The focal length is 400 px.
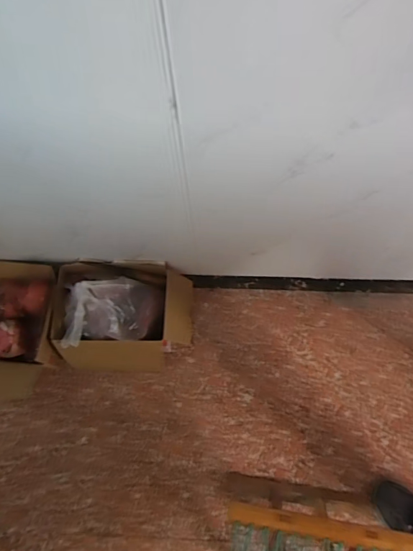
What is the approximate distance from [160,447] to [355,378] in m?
0.51

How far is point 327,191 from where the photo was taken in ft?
2.05

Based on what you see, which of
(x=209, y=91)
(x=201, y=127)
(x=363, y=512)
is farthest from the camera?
(x=363, y=512)

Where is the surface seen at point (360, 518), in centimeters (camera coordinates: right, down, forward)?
(34.3, 54.2, 90.2)

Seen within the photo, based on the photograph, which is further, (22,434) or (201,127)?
(22,434)

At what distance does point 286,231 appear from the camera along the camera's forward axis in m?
0.78

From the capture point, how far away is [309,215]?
0.70 m

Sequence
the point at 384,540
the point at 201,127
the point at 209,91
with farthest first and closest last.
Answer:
the point at 384,540, the point at 201,127, the point at 209,91

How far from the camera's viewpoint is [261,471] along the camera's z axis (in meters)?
0.95

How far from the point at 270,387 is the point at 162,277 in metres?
0.39

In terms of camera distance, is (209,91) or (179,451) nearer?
(209,91)

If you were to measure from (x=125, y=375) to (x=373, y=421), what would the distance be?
2.038 ft

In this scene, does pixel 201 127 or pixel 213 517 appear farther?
pixel 213 517

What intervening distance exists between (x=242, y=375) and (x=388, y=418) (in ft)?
1.21

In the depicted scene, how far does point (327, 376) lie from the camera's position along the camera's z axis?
1025 mm

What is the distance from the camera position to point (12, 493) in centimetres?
94.2

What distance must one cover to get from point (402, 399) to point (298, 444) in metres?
0.28

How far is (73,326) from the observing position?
857 millimetres

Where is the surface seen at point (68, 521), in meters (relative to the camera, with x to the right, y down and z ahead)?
(-0.314, 0.561, 0.922)

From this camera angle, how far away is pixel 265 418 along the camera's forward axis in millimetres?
994

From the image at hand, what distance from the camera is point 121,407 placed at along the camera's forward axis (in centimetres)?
100.8

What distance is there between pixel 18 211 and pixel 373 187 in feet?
1.95

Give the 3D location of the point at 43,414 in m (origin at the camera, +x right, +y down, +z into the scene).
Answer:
(-0.402, 0.343, 0.995)
